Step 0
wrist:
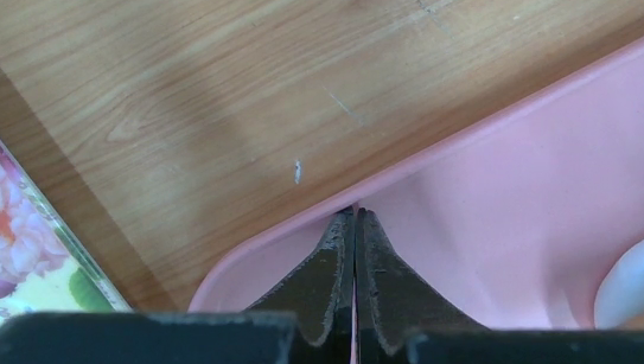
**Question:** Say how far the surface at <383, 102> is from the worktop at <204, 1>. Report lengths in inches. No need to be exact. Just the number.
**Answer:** 2

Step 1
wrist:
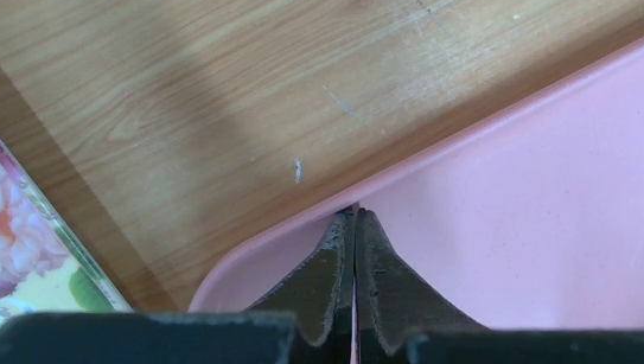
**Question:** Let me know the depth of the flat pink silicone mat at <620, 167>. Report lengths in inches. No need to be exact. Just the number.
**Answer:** 6

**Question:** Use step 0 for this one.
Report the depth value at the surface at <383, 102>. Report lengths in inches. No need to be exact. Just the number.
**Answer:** 6

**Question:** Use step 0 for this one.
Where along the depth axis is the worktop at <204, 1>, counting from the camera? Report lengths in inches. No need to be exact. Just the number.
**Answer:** 5

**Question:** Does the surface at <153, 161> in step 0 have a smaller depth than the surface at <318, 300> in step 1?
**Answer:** No.

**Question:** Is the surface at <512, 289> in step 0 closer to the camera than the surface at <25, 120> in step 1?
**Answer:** No.

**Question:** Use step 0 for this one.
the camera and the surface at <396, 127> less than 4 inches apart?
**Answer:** No.

